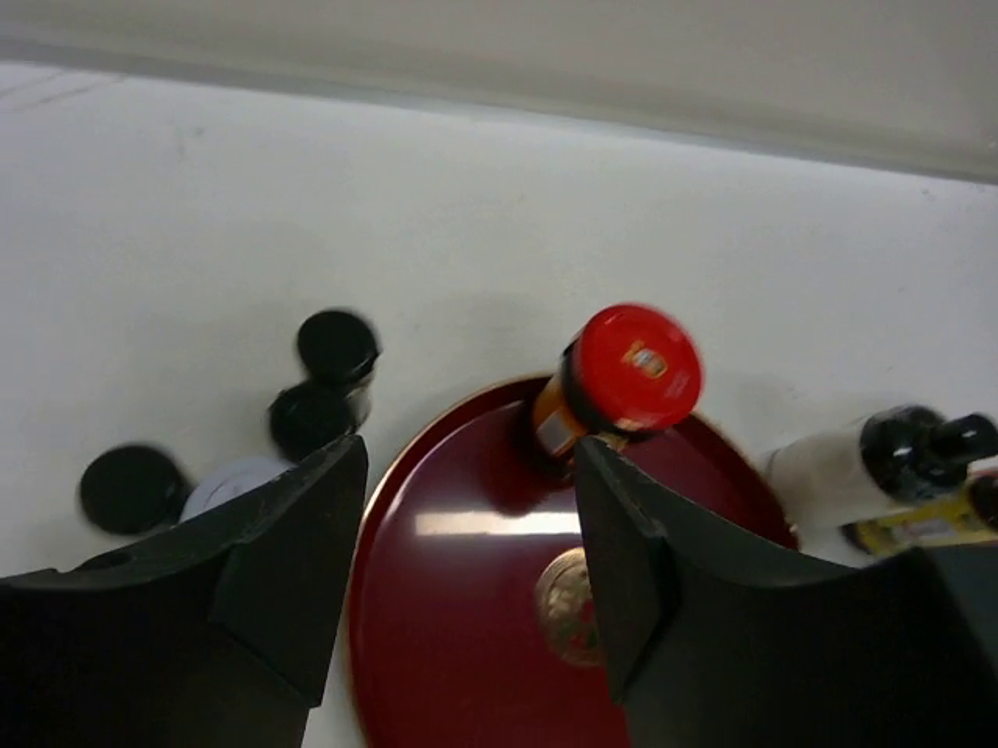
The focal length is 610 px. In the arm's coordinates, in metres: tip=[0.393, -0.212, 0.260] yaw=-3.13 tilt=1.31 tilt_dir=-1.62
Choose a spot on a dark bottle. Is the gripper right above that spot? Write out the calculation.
Dark bottle: pixel (902, 458)
Going straight down, the gripper lands at: (380, 571)
Offset right in the image ≈ 0.282 m
Offset up in the image ≈ 0.057 m
Image right, in the arm's axes = (cos(yaw), sin(yaw)) = (cos(-3.13), sin(-3.13)) = (-1.000, -0.012)
Image up, in the arm's axes = (-sin(yaw), cos(yaw)) = (0.012, -1.000)
Move = offset right × image right + offset up × image up = 0.282 × (-1.000, -0.012) + 0.057 × (0.012, -1.000) = (-0.281, -0.060) m
Target = tip + move = (0.393, -0.212) + (-0.281, -0.060) = (0.112, -0.272) m
Length of the move = √((-0.281)² + (-0.060)²) = 0.287 m
Lined up (within 0.02 m)? 0.287 ≥ 0.02, so no
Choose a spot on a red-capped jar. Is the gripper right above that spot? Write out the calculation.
Red-capped jar: pixel (629, 381)
Going straight down, the gripper lands at: (380, 571)
Offset right in the image ≈ 0.099 m
Offset up in the image ≈ 0.074 m
Image right, in the arm's axes = (cos(yaw), sin(yaw)) = (cos(-3.13), sin(-3.13)) = (-1.000, -0.012)
Image up, in the arm's axes = (-sin(yaw), cos(yaw)) = (0.012, -1.000)
Move = offset right × image right + offset up × image up = 0.099 × (-1.000, -0.012) + 0.074 × (0.012, -1.000) = (-0.098, -0.075) m
Target = tip + move = (0.393, -0.212) + (-0.098, -0.075) = (0.295, -0.287) m
Length of the move = √((-0.098)² + (-0.075)²) = 0.123 m
Lined up (within 0.02 m)? 0.123 ≥ 0.02, so no
